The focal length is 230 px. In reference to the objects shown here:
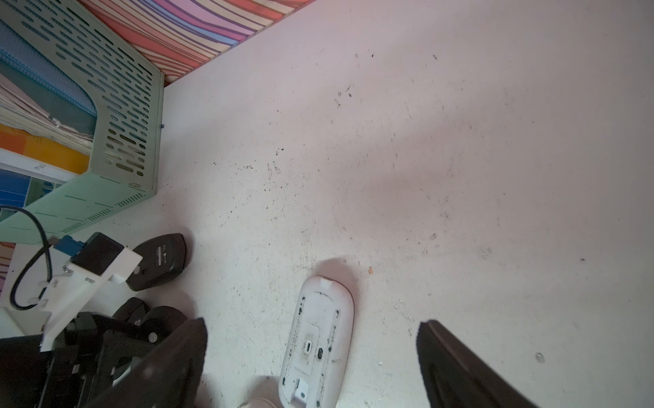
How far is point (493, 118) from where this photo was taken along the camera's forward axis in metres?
0.21

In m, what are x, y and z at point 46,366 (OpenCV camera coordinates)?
(-0.215, 0.122, 0.183)

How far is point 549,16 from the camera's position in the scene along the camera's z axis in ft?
0.71

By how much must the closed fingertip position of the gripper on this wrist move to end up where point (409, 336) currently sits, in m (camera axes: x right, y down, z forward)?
(0.079, 0.055, 0.099)

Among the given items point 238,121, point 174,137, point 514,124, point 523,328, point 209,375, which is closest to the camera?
point 523,328

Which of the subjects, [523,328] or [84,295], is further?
[84,295]

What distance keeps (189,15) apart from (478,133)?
1.531 feet

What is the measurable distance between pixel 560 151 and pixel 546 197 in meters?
0.04

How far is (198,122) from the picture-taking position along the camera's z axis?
0.39 metres

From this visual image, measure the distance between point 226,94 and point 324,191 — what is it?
24.9 cm

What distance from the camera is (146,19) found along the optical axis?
385mm

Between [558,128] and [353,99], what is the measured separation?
19.0cm

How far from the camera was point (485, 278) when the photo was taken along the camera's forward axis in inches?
7.28

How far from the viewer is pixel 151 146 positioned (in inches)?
15.57

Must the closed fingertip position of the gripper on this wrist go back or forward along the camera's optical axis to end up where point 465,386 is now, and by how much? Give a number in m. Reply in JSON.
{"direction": "back", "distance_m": 0.030}

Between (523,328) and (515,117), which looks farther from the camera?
(515,117)

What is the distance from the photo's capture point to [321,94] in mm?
300

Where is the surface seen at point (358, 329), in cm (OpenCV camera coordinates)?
(3.9, 10.9, 21.2)

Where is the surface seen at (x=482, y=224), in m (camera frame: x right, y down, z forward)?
(0.142, 0.016, 0.195)

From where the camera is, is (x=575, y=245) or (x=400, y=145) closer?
(x=575, y=245)

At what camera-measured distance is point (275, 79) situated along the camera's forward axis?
34.1 centimetres

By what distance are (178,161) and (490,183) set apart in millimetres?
423

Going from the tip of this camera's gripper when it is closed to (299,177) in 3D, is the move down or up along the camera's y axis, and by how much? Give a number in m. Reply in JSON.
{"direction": "up", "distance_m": 0.080}

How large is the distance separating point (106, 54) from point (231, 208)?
12.84 inches

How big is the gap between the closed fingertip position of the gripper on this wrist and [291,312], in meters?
0.16

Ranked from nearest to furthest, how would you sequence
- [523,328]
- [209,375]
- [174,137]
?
[523,328], [209,375], [174,137]

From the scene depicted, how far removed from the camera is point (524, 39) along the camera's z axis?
221 millimetres
